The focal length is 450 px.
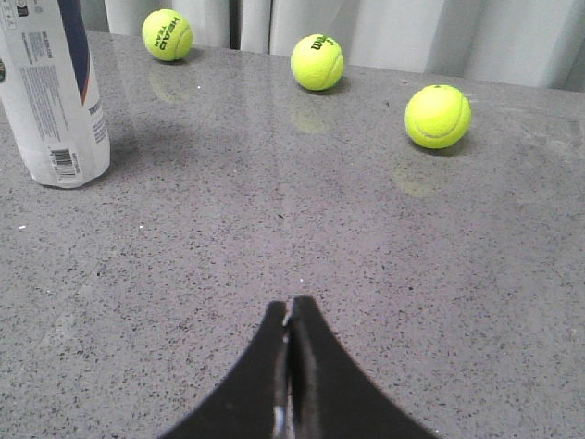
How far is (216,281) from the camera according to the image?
34.0cm

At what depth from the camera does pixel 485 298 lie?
0.343 m

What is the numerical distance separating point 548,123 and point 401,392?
0.433m

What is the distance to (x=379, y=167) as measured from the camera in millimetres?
469

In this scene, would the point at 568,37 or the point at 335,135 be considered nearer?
the point at 335,135

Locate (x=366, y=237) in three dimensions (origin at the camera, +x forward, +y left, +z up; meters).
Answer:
(0.386, -0.062, -0.015)

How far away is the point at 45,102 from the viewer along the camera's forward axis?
35.3 centimetres

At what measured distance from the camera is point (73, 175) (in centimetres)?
40.1

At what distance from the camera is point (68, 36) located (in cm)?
34.0

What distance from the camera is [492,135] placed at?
53.1 centimetres

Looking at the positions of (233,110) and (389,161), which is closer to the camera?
(389,161)

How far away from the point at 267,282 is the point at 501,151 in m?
0.321

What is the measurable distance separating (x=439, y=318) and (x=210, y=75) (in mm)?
445

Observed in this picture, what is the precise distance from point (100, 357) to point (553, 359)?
293 millimetres

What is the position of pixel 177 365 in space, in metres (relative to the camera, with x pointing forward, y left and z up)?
(0.287, 0.072, -0.091)

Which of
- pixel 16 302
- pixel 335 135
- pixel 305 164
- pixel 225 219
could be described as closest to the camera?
pixel 16 302

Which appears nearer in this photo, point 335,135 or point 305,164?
point 305,164

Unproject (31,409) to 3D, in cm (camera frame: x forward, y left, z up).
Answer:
(26.2, 14.8, -10.8)

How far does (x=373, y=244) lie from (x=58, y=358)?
0.789ft

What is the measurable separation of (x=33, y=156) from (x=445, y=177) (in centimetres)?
37.8

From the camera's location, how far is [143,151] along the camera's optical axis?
1.531 feet

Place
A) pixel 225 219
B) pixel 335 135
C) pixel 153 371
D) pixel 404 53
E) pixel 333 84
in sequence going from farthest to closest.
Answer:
pixel 404 53, pixel 333 84, pixel 335 135, pixel 225 219, pixel 153 371

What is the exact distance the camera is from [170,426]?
26.0 centimetres
